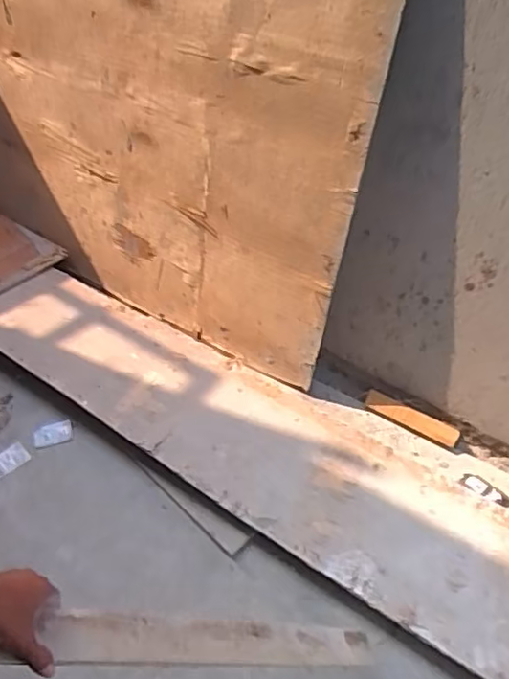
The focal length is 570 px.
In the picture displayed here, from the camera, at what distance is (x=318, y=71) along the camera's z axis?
103.1cm

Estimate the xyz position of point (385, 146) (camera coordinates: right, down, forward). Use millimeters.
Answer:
(258, -384, 1104)

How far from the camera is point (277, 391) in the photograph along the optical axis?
1.41 meters

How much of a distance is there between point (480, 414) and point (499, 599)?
401 mm

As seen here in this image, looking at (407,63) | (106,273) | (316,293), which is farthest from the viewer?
(106,273)

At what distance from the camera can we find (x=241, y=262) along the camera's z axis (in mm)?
1356

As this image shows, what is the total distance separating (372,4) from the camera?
0.92 m

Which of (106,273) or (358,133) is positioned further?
(106,273)

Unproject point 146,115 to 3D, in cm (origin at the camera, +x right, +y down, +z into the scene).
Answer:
(-25.1, -52.4, 127.1)

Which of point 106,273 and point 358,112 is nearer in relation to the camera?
point 358,112

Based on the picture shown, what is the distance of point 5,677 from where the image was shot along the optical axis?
3.253ft

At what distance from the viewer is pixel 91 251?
5.335 feet

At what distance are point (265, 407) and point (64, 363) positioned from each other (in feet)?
1.64

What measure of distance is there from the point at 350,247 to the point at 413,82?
37.3 centimetres

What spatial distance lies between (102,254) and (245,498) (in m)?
0.82

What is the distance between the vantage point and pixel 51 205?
160.6 centimetres

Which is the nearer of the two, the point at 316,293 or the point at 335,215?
the point at 335,215

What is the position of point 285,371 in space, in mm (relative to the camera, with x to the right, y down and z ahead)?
(78, 77, 1464)

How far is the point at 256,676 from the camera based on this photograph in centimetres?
105.1

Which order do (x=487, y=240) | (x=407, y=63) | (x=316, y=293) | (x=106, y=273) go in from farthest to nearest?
(x=106, y=273)
(x=316, y=293)
(x=487, y=240)
(x=407, y=63)

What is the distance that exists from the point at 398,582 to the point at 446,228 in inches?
26.94

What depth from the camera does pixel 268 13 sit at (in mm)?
1016

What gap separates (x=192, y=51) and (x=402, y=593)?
113.8 cm
